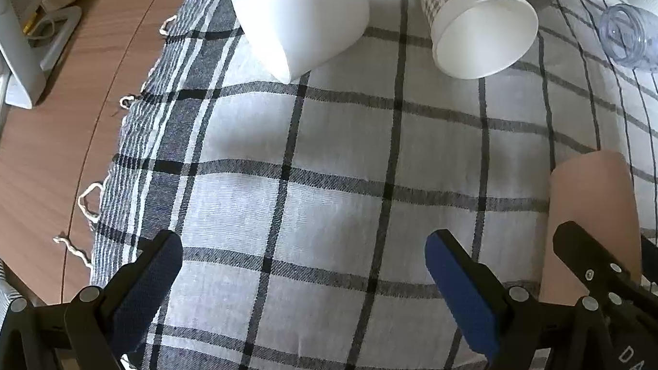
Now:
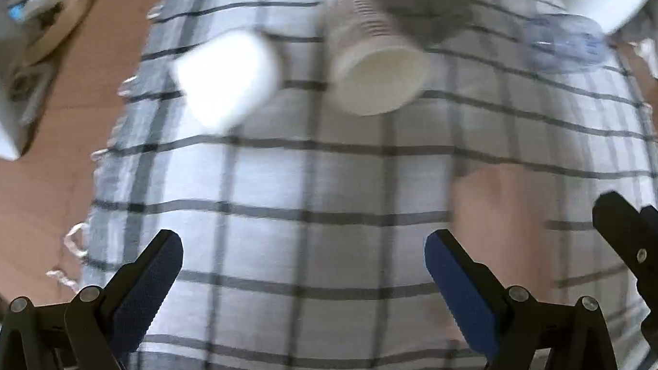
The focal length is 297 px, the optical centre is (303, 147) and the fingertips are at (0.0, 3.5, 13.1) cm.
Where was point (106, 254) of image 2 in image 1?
[126, 222]
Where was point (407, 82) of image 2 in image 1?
[516, 41]
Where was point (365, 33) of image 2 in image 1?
out of view
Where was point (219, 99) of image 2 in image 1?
[292, 34]
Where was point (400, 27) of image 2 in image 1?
out of view
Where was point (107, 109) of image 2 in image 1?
[139, 55]
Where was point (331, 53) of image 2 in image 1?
[420, 1]
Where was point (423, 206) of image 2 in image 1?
[517, 191]
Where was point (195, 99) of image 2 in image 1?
[258, 34]
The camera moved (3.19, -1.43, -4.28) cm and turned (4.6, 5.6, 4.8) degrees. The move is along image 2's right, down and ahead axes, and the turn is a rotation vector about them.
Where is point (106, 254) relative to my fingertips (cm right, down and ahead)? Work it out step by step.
Same point in image 1: (126, 222)
Lens distortion: too large to triangulate
Depth ≈ 19.9 cm
Right of the camera ≈ -16.7 cm
Down from the camera ≈ 9.1 cm
Offset = (right, down, depth) - fingertips = (-16.7, 9.1, 19.9) - (0.0, 3.5, 13.1) = (-16.7, 5.6, 6.8) cm
Would closing now pinch that exact spot? no
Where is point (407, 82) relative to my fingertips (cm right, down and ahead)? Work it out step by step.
Same point in image 1: (516, 41)
Lens distortion: too large to triangulate
Depth ≈ 20.3 cm
Right of the camera ≈ 7.5 cm
Down from the camera ≈ -4.8 cm
Offset = (right, down, depth) - fingertips = (7.5, -4.8, 20.3) - (0.0, 3.5, 13.1) = (7.5, -8.3, 7.2) cm
Would closing now pinch that exact spot? no
